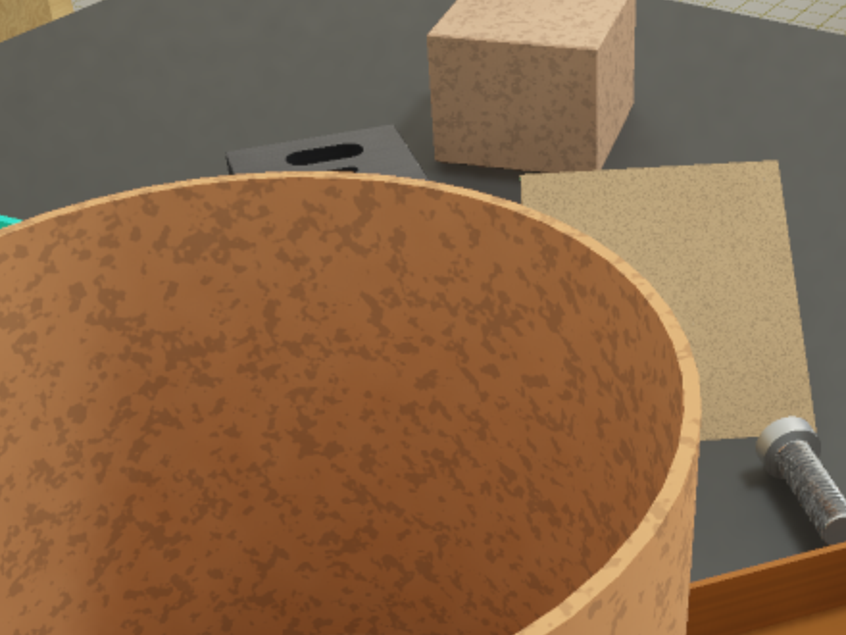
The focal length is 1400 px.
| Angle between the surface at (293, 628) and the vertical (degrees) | 2 |
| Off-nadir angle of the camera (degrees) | 57 |
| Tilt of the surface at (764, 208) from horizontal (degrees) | 38 |
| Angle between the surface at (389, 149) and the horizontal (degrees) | 0 |
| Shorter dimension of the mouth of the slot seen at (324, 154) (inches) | 0.6 |
